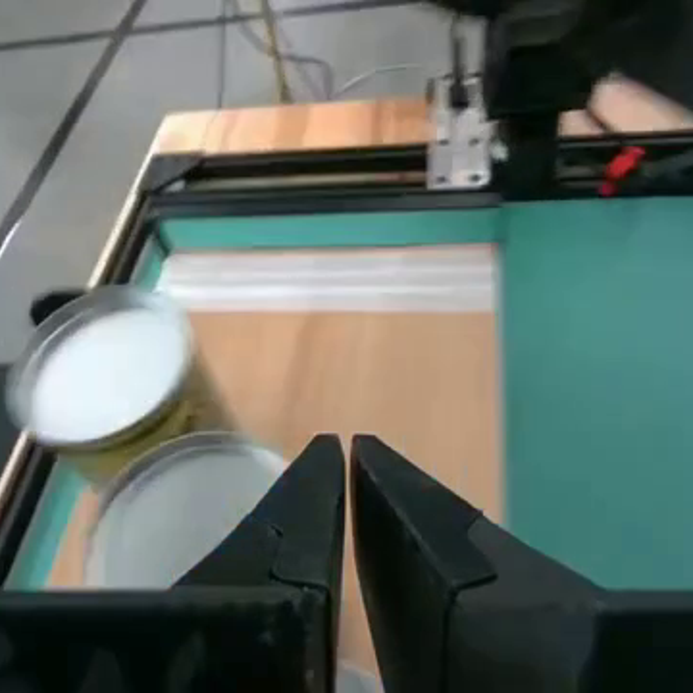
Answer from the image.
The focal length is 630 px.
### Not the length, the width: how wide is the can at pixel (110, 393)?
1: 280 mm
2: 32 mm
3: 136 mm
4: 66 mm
4

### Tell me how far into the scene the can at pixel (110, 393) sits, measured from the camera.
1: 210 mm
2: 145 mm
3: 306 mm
1

